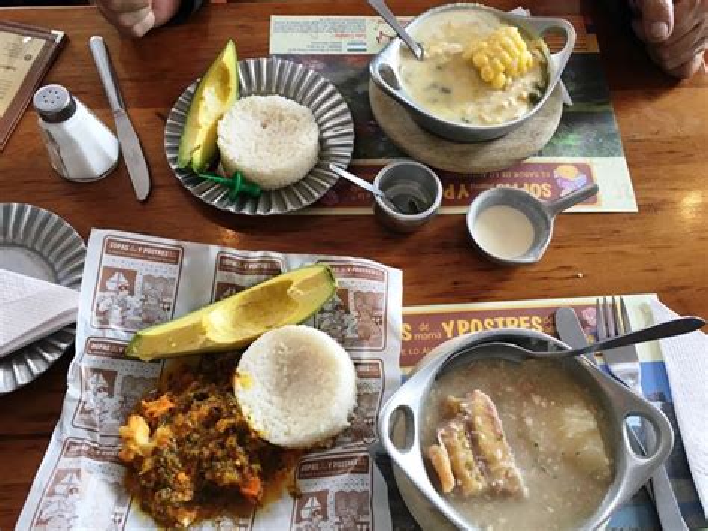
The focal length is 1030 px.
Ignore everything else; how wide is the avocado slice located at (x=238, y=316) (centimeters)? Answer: Approx. 4.6 cm
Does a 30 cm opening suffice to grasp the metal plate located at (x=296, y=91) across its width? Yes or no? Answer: Yes
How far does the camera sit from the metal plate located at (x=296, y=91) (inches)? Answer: Approx. 41.9 in
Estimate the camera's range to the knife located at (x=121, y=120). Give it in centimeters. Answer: Approx. 103.1 cm
